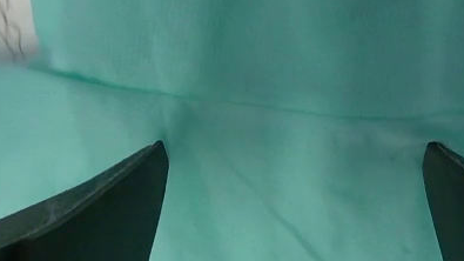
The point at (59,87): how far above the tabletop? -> 0.000 metres
